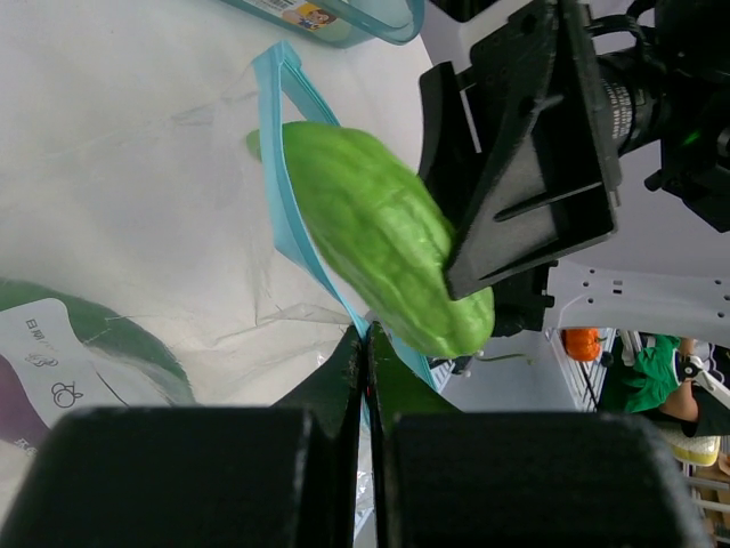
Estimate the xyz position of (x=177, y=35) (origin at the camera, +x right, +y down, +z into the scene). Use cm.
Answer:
(-15.7, -19.7, 36.1)

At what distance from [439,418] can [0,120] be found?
34.5 cm

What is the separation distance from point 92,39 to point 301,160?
257mm

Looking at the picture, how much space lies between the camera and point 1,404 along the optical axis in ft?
0.813

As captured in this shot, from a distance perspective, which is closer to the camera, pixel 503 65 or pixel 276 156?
pixel 276 156

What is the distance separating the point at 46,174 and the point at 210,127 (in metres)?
0.132

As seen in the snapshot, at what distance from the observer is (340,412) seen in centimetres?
7.8

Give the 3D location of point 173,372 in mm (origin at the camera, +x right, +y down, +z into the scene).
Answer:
(-146, 71, 331)

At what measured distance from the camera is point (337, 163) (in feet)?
0.537

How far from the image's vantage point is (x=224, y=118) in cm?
38.3

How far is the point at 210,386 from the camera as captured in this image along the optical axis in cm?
35.0

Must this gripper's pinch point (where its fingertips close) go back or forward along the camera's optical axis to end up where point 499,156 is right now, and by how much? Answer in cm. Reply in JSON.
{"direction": "forward", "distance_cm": 3.1}

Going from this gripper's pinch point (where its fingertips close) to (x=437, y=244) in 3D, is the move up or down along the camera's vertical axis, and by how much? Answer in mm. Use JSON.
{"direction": "up", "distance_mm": 30}

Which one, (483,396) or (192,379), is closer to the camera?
(192,379)

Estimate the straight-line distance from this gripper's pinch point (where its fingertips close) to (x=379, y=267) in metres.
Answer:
0.030

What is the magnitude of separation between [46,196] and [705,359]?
160.8cm

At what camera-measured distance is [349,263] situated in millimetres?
172

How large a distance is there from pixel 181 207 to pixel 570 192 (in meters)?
0.284

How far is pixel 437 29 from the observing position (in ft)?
2.196

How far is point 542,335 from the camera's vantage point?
825 millimetres

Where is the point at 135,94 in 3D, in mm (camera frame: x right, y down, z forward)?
(-175, -137, 331)

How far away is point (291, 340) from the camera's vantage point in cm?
41.2

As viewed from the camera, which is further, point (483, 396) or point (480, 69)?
point (483, 396)

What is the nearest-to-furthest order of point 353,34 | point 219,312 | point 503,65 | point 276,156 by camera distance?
1. point 276,156
2. point 503,65
3. point 219,312
4. point 353,34

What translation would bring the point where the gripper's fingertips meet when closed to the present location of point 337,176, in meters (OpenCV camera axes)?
(-0.010, -0.055, 0.014)

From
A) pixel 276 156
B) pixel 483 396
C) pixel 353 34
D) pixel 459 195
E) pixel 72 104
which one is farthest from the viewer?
pixel 483 396

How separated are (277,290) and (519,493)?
387 mm
